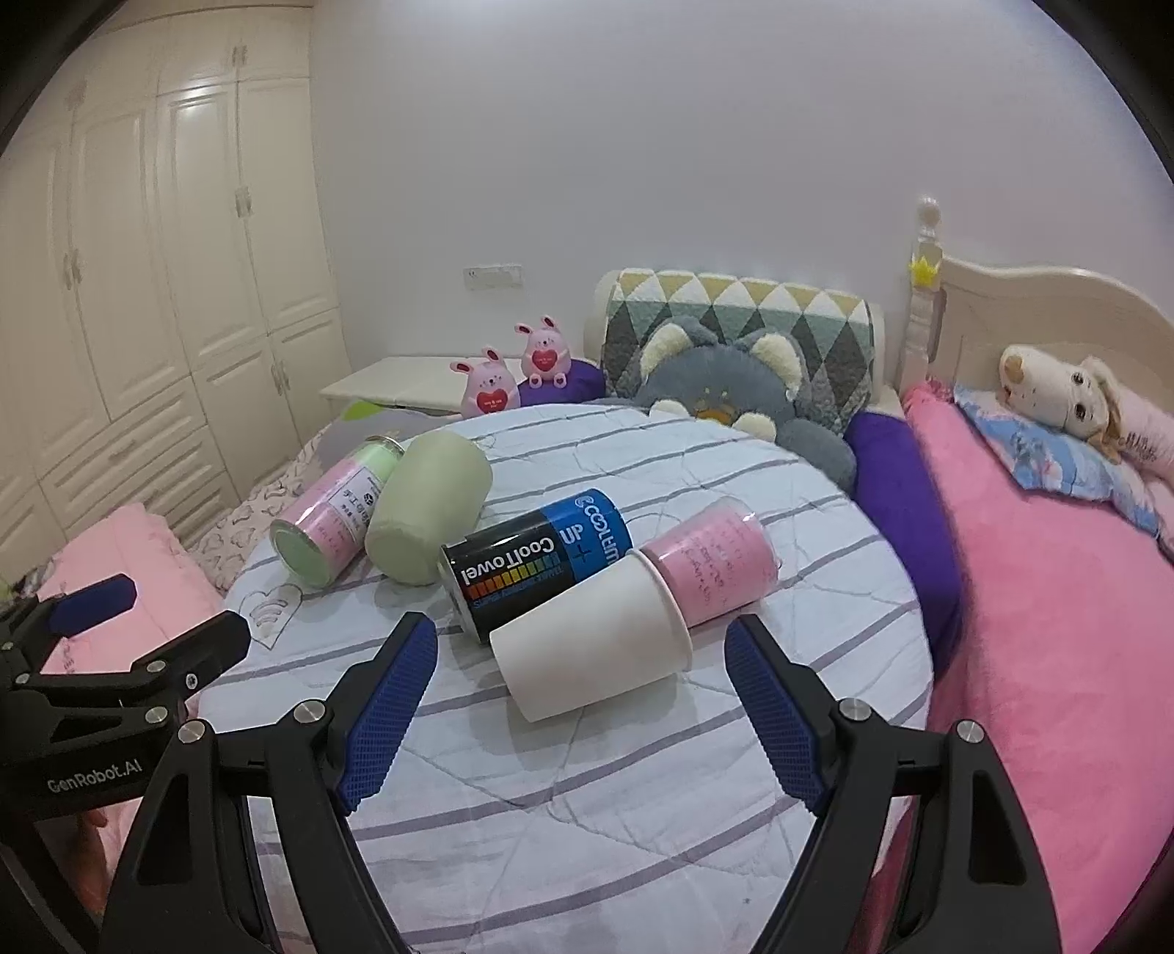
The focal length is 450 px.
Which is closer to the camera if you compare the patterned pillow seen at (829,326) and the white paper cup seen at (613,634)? The white paper cup.
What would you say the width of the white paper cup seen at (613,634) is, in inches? 2.3 in.
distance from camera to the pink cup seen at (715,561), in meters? 0.244 m.
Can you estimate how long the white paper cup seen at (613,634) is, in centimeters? 8.7 cm.
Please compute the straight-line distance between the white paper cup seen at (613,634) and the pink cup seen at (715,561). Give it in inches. 3.1 in.
